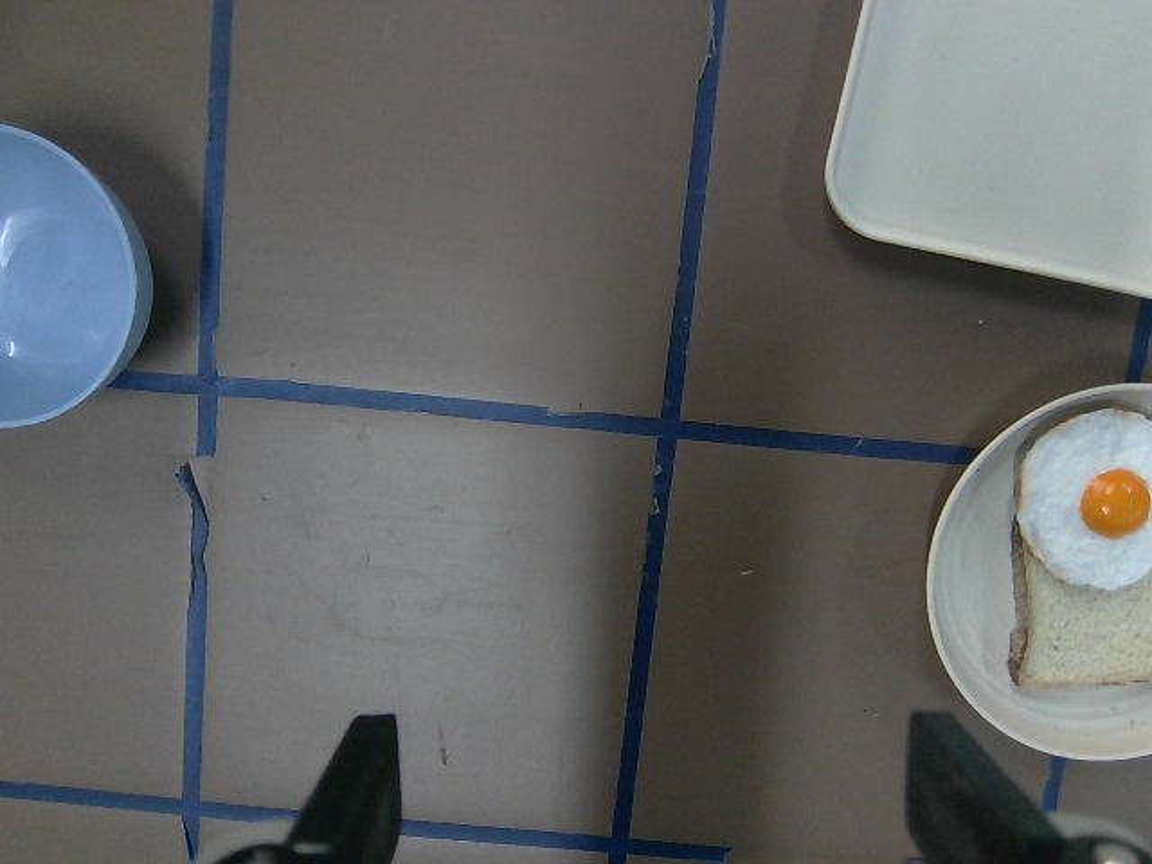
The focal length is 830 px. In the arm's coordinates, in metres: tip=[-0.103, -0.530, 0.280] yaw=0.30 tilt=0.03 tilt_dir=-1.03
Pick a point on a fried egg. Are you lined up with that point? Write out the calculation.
Fried egg: pixel (1086, 472)
Where the gripper would land: (601, 474)
Offset right in the picture ≈ 0.242 m
Offset up in the picture ≈ 0.003 m
Picture right, in the arm's axes = (cos(yaw), sin(yaw)) = (cos(0.30), sin(0.30)) = (0.955, 0.296)
Picture up, in the arm's axes = (-sin(yaw), cos(yaw)) = (-0.296, 0.955)
Move = offset right * picture right + offset up * picture up = 0.242 * (0.955, 0.296) + 0.003 * (-0.296, 0.955) = (0.230, 0.074) m
New position = tip + move = (-0.103, -0.530) + (0.230, 0.074) = (0.127, -0.456) m
Length of the move = sqrt(0.230^2 + 0.074^2) = 0.242 m
Lined up (within 0.02 m)? 0.242 >= 0.02, so no
